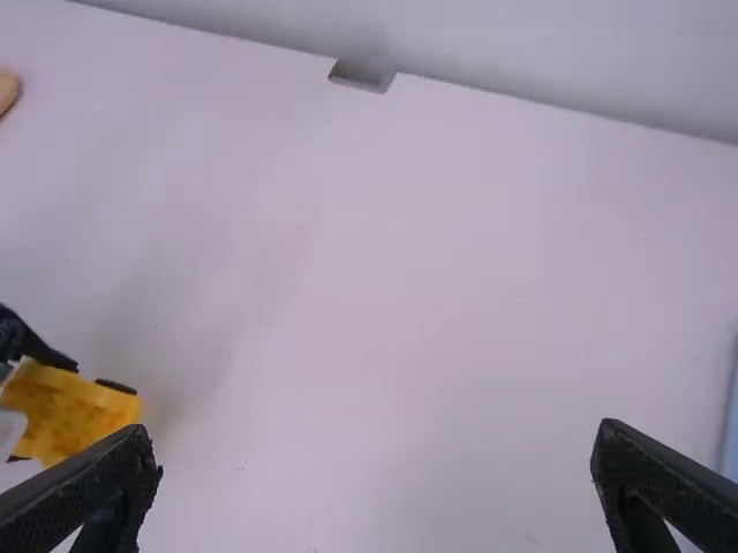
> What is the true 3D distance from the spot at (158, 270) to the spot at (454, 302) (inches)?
That's roughly 10.0 inches.
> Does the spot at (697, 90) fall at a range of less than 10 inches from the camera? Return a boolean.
false
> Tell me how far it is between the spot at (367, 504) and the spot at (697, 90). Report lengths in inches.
They're about 16.7 inches apart.
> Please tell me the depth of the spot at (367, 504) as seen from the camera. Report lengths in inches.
Approximately 11.9 inches.
